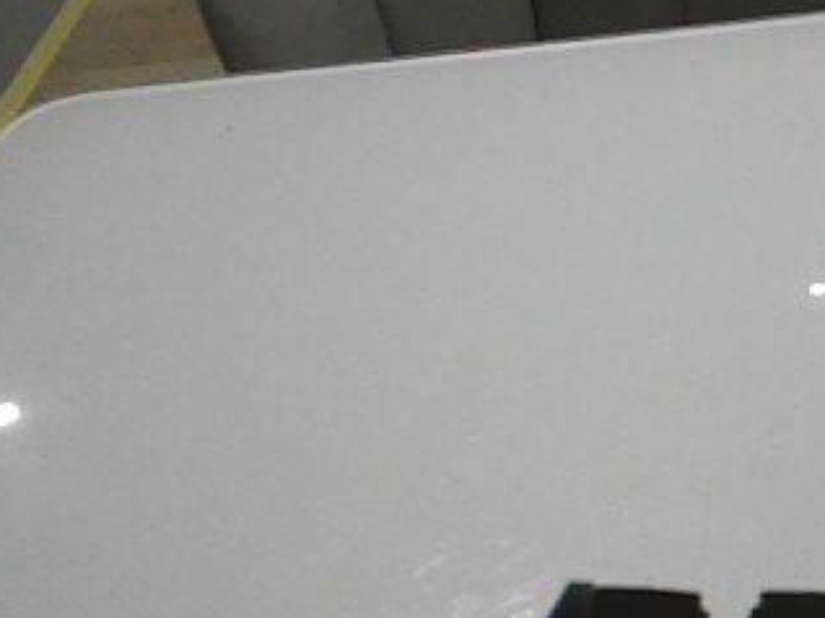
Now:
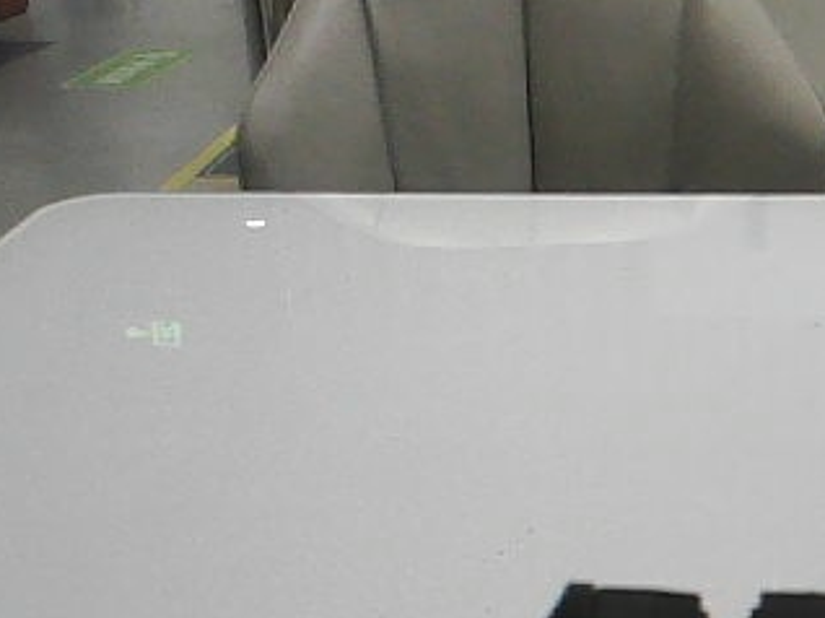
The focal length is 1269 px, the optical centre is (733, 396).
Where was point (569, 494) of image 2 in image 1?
[602, 533]
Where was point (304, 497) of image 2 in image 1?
[327, 559]
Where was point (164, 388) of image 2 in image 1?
[165, 403]
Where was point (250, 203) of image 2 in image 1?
[227, 94]
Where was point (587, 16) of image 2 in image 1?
out of view
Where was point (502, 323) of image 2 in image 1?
[511, 265]
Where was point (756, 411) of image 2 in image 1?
[794, 384]
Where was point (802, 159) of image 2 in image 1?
out of view
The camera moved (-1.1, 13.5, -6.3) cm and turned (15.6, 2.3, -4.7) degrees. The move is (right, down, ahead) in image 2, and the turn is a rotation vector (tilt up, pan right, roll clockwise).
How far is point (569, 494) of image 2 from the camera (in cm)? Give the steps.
In image 1: (602, 533)
Lens distortion: small
With the camera's turn undone = (602, 533) rotated by (-15.6, -2.3, 4.7) degrees = (513, 889)
Disparity in y = 889 − 494 = 395 px
Pixels from centre = 889 − 396 = 493 px
Depth = (focal length × move down − pixels from centre × move ahead) ÷ disparity = (1269 × 13.5 − 493 × (-6.3)) ÷ 395 = (17131.5 − (-3105.9)) ÷ 395 = 20237.4 ÷ 395 = 51.2 cm
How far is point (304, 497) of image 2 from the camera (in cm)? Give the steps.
In image 1: (327, 559)
Lens distortion: small
With the camera's turn undone = (327, 559) rotated by (-15.6, -2.3, 4.7) degrees = (209, 897)
Disparity in y = 897 − 497 = 400 px
Pixels from centre = 897 − 396 = 501 px
Depth = (focal length × move down − pixels from centre × move ahead) ÷ disparity = (1269 × 13.5 − 501 × (-6.3)) ÷ 400 = (17131.5 − (-3156.3)) ÷ 400 = 20287.8 ÷ 400 = 50.7 cm
